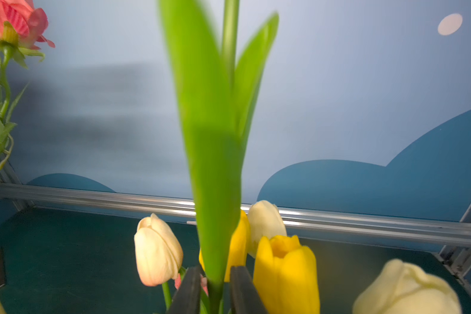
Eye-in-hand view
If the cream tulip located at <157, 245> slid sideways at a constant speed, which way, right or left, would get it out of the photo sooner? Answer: left
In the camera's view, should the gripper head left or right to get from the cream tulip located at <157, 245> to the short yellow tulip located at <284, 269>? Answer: right
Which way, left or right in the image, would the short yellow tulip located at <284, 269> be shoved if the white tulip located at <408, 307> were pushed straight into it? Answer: left
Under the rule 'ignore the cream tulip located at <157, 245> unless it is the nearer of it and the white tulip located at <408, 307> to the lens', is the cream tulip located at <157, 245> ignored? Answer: yes
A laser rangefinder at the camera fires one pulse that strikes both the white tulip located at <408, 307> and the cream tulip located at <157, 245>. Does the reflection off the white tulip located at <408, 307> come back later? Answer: no
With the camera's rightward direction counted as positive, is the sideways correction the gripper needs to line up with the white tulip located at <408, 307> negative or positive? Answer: positive
